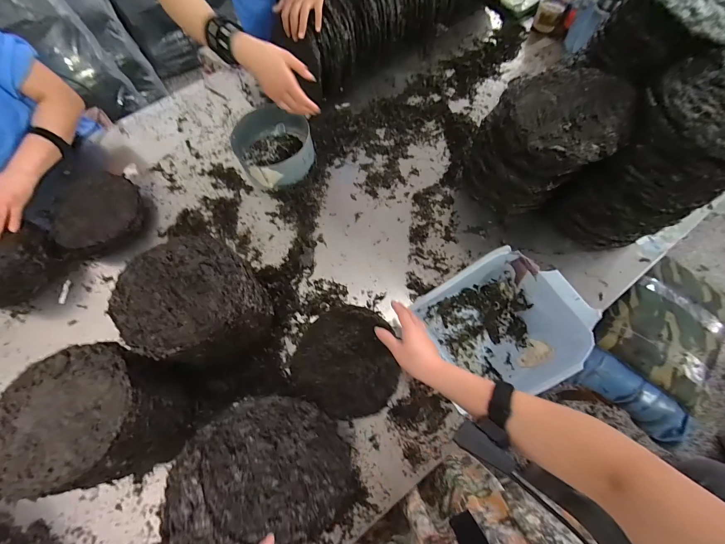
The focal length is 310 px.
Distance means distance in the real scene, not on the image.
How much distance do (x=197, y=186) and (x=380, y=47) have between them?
615 mm

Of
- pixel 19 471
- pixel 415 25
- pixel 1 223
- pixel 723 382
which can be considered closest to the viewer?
pixel 19 471

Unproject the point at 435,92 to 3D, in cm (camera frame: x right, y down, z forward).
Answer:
(21.1, -52.1, 89.2)

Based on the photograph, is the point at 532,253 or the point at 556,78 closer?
the point at 556,78

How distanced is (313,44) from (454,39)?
516 mm

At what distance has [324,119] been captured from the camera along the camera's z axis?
0.864 metres

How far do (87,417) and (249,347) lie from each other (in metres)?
0.236

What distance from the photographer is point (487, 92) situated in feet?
2.943

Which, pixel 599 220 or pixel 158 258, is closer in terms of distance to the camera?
pixel 158 258

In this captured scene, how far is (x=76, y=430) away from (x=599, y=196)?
945 mm

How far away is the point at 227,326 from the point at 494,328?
1.664ft

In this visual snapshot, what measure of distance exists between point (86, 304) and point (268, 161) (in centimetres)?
53.2

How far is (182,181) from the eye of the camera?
2.634ft

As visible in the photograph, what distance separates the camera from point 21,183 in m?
0.673

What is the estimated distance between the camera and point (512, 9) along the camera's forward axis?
1010mm

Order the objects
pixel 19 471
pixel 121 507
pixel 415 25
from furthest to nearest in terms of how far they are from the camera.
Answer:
1. pixel 415 25
2. pixel 121 507
3. pixel 19 471

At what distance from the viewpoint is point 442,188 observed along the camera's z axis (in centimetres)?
77.8

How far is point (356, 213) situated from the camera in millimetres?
758

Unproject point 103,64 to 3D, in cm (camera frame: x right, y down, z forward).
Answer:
(-99.8, -79.7, 118.5)

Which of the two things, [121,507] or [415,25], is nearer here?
[121,507]

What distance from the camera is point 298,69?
61.1 centimetres

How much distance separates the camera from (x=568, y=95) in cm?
54.7

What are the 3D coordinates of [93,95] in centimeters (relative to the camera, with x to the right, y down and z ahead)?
(-106.2, -69.6, 121.4)
